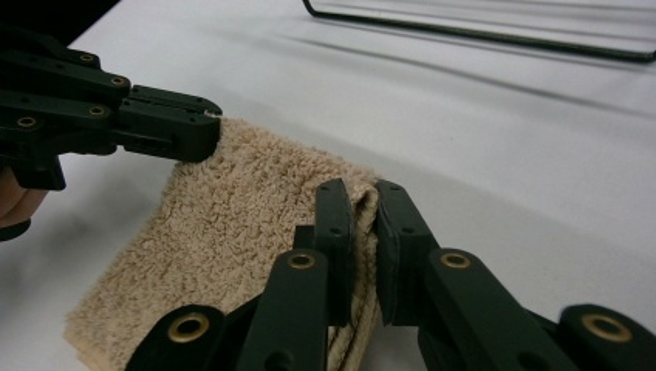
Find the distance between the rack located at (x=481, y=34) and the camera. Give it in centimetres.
roughly 17.7 centimetres

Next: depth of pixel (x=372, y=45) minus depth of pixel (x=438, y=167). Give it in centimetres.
roughly 5.8 centimetres

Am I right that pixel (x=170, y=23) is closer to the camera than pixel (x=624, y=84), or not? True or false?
false

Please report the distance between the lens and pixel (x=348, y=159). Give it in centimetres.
roughly 16.8 centimetres

